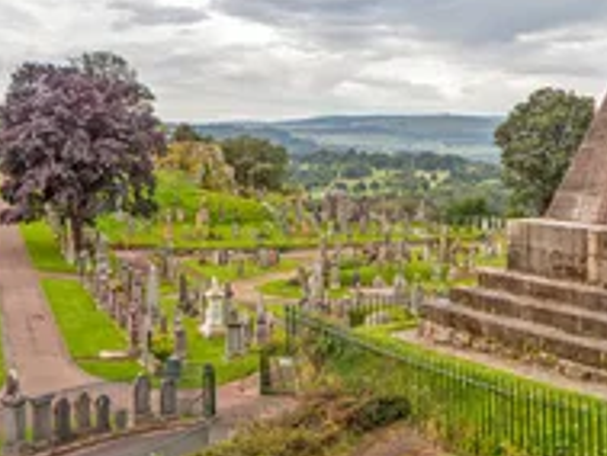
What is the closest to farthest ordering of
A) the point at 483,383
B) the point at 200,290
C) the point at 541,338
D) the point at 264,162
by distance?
the point at 483,383, the point at 541,338, the point at 200,290, the point at 264,162

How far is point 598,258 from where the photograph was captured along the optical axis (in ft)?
49.8

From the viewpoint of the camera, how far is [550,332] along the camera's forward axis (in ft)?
49.2

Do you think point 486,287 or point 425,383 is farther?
point 486,287

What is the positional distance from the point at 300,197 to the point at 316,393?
173 feet

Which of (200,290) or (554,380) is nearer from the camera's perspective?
(554,380)

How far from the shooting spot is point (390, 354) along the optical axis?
45.5 feet

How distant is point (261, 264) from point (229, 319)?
1681 cm

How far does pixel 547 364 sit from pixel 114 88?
92.9ft

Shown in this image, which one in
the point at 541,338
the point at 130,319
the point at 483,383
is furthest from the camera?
the point at 130,319

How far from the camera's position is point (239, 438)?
13281mm

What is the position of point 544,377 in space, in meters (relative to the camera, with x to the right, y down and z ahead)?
(3.09, 1.93, 14.30)

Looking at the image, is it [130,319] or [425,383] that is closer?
[425,383]

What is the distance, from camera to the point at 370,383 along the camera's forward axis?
1408 cm

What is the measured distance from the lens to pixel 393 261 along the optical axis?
42411 mm

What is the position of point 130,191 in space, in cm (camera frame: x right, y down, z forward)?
(-750, -158, 4470)

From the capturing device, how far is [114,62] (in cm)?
7734

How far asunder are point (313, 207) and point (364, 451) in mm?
47750

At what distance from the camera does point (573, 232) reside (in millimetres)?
15546

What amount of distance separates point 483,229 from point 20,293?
89.1 feet

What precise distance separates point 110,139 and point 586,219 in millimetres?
24981

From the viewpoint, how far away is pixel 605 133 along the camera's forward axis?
53.0 feet

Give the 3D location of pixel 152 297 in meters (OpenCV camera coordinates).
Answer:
(-3.92, 1.77, 26.97)
